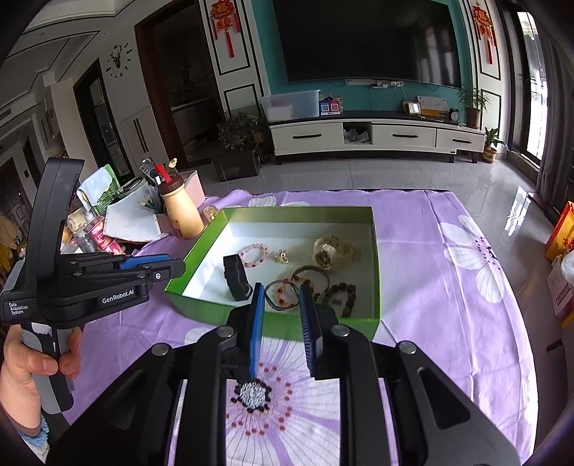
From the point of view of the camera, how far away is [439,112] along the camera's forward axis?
57.36 inches

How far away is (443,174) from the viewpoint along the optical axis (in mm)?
1406

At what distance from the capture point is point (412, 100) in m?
1.522

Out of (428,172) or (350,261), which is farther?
(428,172)

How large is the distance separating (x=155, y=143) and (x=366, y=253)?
2861mm

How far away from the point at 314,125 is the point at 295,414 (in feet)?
5.960

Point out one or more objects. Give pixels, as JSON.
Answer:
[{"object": "thin bangle", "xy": [282, 296]}]

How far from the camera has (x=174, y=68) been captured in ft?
8.833

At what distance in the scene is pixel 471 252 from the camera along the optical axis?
29.8 cm

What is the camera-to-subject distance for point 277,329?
0.246 meters

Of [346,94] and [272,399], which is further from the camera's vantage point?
[346,94]

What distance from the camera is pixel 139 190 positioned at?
0.523 m

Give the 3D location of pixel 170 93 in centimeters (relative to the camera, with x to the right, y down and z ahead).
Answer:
(-185.5, -228.8, 273.2)

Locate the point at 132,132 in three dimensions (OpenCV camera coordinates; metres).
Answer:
(-2.017, -1.351, 2.204)

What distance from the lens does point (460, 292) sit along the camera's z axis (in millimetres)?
251

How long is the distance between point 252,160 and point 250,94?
0.730 metres

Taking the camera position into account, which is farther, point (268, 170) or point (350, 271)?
point (268, 170)

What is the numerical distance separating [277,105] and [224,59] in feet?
2.611
